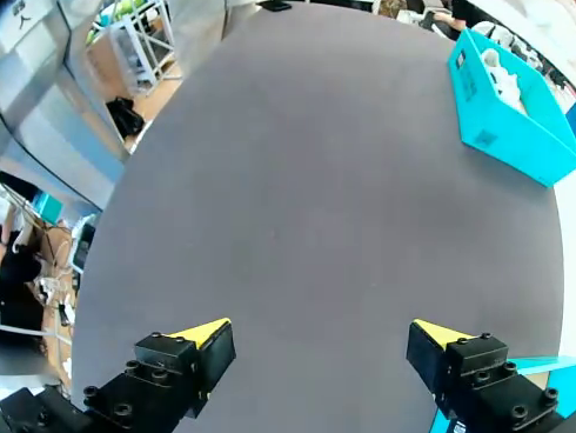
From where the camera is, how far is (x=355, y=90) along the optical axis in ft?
1.496

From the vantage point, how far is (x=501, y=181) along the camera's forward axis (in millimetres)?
362

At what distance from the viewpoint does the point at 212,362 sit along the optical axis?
3.44 inches

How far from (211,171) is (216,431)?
40.6 centimetres

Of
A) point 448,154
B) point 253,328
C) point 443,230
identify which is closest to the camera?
point 253,328

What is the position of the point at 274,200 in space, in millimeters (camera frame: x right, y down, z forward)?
(-20, -24, 369)

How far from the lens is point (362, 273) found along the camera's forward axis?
320 millimetres

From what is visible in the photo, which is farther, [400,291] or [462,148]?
[462,148]

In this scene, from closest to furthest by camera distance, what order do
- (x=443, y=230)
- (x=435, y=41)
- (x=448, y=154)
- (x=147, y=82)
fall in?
1. (x=443, y=230)
2. (x=448, y=154)
3. (x=435, y=41)
4. (x=147, y=82)

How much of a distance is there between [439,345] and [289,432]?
11.93 inches

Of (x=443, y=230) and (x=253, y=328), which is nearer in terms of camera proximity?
(x=253, y=328)

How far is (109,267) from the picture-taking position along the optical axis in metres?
0.345

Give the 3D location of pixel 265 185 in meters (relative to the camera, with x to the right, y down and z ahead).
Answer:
(-0.036, -0.048, 0.379)

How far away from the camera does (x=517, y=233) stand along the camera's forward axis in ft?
1.048

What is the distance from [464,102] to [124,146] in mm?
1028

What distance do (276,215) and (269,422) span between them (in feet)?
0.981

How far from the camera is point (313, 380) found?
27.1 cm

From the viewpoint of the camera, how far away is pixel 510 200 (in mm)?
345

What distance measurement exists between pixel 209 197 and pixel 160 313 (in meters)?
0.195

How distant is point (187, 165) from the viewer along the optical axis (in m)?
0.406

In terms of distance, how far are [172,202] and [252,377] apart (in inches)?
11.48

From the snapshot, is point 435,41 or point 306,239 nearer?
point 306,239

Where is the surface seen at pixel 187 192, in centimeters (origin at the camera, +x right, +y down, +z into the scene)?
(-16.7, -4.1, 38.5)
